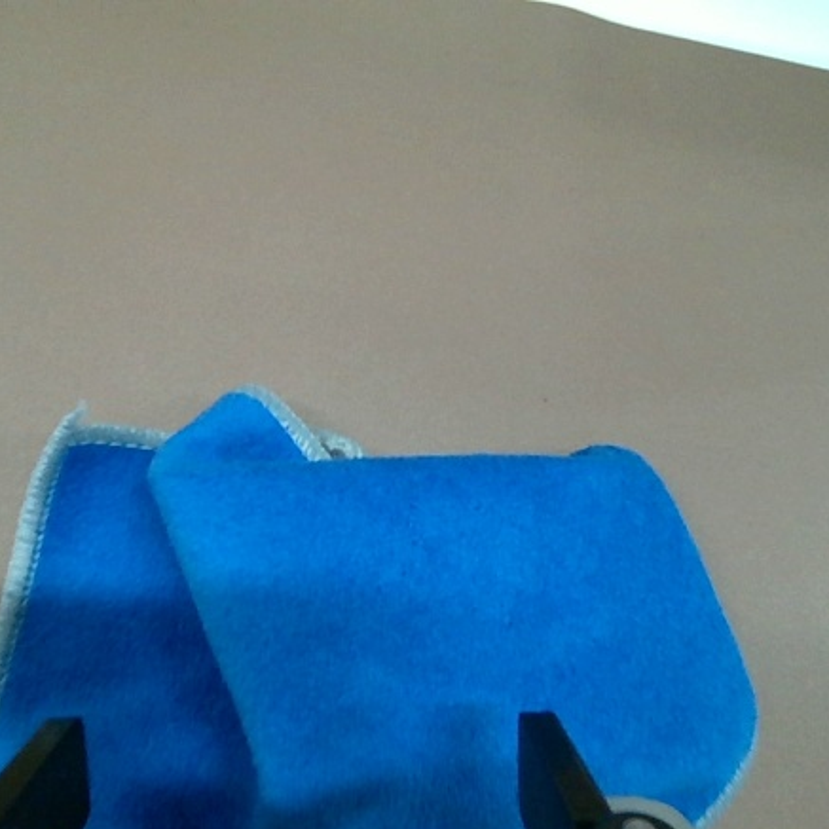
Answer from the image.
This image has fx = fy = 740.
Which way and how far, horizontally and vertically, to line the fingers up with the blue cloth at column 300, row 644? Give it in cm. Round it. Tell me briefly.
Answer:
0 cm to the left and 2 cm up.
